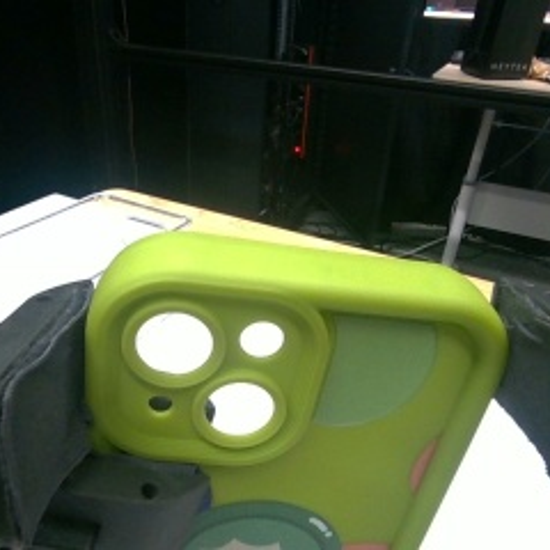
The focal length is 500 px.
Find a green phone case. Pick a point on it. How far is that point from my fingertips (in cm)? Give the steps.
Where the fingertips would meet: pixel (288, 303), depth ~ 11.2 cm
Green phone case: pixel (294, 365), depth ~ 8.7 cm
Forward = object depth - fingertip depth = 8.7 - 11.2 = -2.5 cm
Right of the fingertips ~ -0.1 cm
Down from the fingertips ~ 0.9 cm
Distance = sqrt(forward**2 + right**2 + down**2) = sqrt((-2.5)**2 + (-0.1)**2 + 0.9**2) = 2.7 cm
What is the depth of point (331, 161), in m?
1.977
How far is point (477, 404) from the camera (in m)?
0.086
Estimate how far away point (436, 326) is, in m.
0.081
